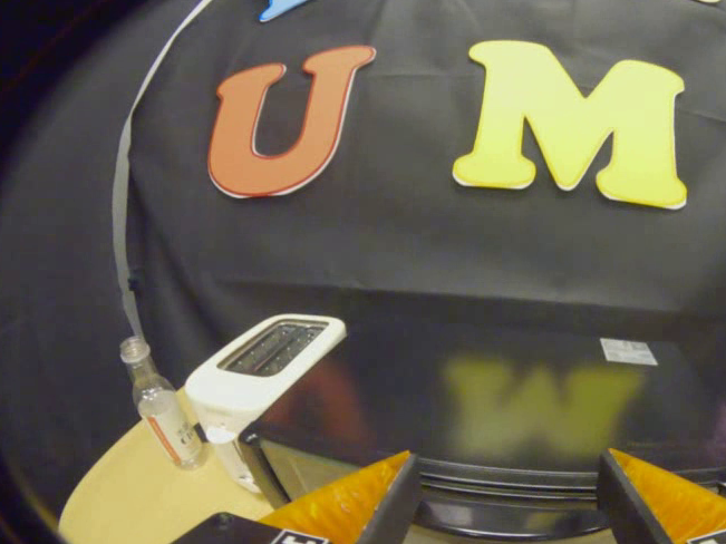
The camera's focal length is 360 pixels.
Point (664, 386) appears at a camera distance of 17.7 centimetres.
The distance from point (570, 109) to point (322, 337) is 48.3 centimetres.
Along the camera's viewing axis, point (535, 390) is 20.6 centimetres out.
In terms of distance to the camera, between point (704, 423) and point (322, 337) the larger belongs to point (322, 337).
